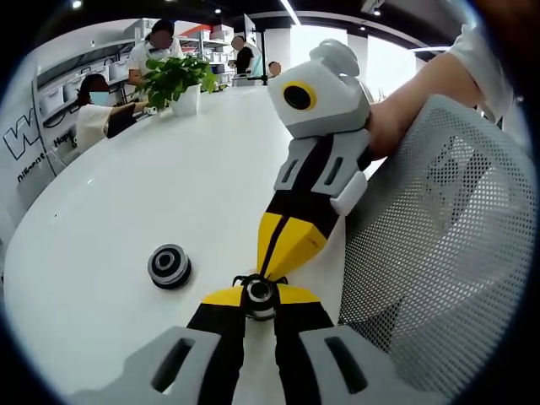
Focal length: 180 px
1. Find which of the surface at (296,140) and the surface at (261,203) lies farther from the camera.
The surface at (261,203).
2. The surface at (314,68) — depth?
Around 3.8 inches.
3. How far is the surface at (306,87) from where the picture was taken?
Around 4.2 inches.
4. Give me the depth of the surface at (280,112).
Around 5.6 inches.
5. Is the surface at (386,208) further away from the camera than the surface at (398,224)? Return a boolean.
True
